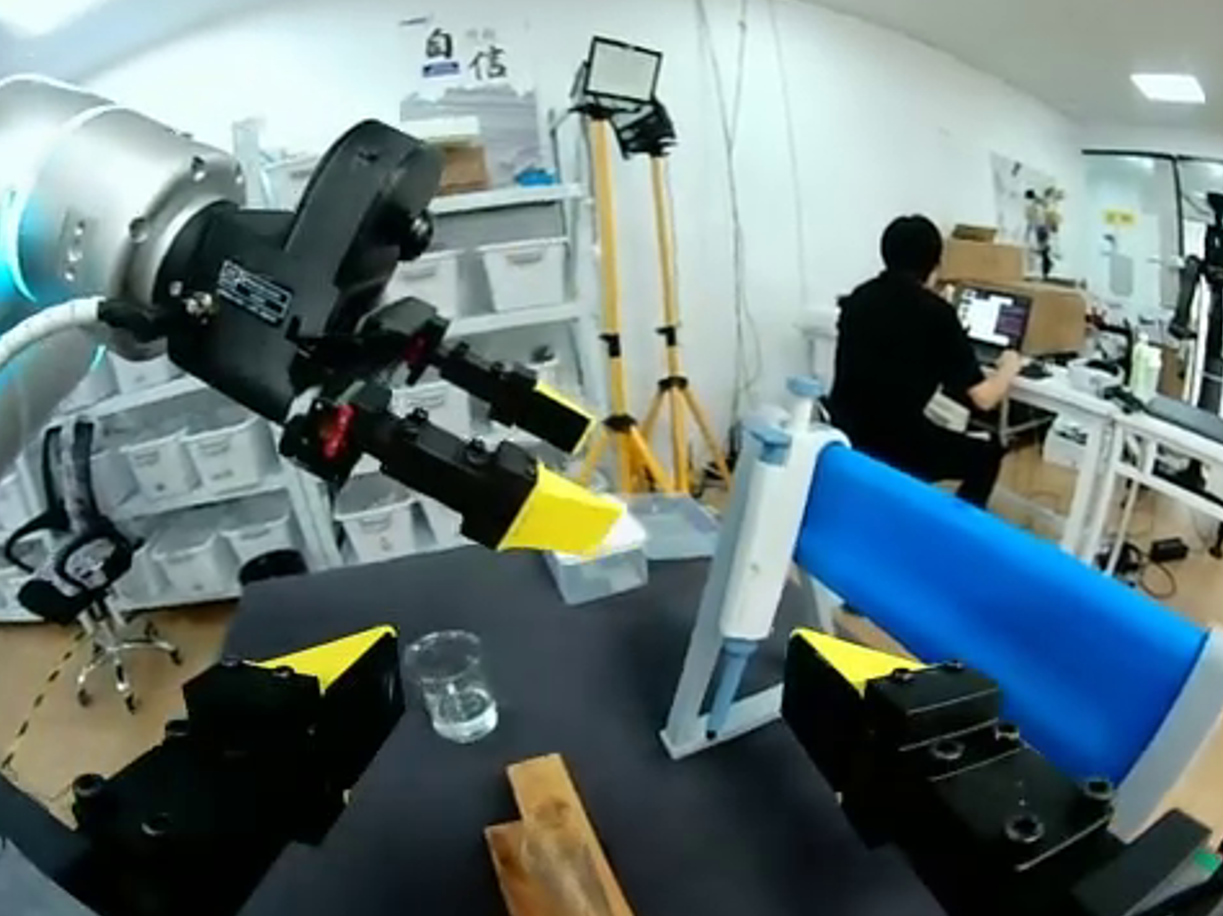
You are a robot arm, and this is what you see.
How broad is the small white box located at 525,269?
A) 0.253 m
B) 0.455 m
A
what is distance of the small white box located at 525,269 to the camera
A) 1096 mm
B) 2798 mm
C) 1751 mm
C
